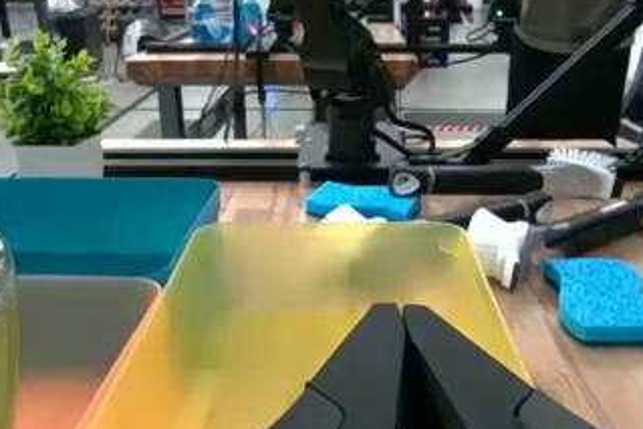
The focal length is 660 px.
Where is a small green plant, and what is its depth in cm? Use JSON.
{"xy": [51, 111], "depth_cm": 69.7}
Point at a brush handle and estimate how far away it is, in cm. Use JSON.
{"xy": [414, 180], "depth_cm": 72.5}
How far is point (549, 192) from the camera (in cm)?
75.4
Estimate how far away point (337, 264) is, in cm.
47.9
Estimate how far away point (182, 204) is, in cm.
53.9
